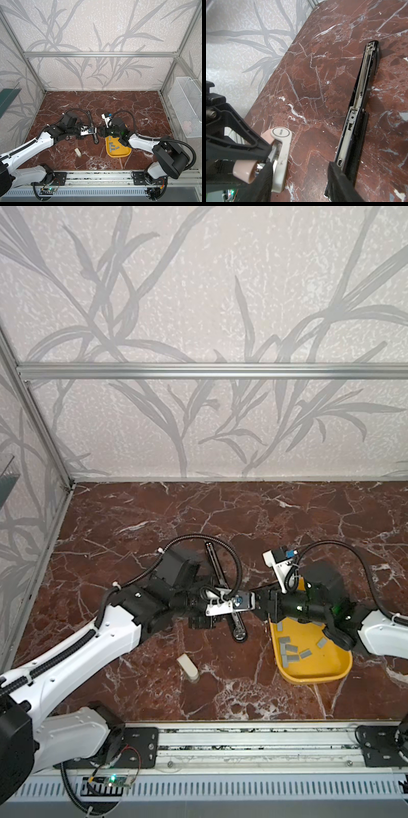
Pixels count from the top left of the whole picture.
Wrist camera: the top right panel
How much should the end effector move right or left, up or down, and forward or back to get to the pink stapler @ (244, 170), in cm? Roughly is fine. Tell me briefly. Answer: 4 cm left, 0 cm down and 0 cm back from the fingertips.
